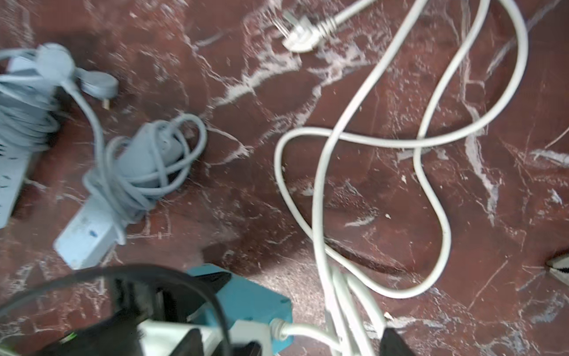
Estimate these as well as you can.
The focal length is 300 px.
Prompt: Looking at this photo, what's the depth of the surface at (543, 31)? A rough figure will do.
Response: 27 cm.

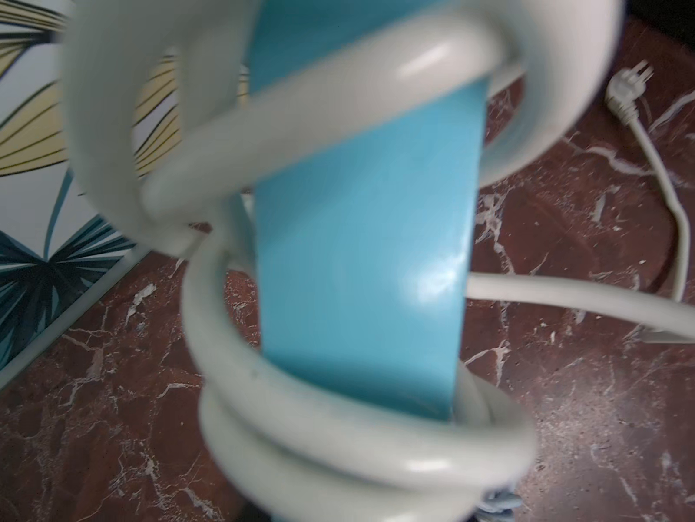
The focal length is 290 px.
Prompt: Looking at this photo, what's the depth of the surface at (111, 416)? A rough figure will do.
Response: 35 cm.

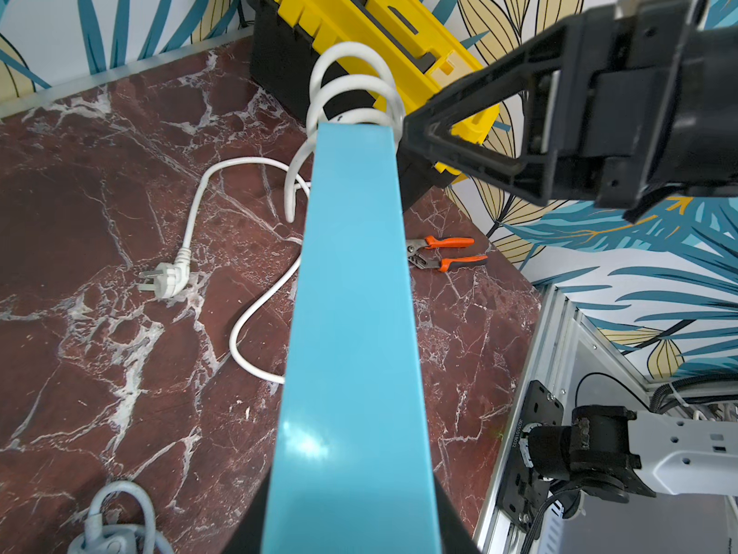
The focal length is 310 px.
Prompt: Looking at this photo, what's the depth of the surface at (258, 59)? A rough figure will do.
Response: 45 cm.

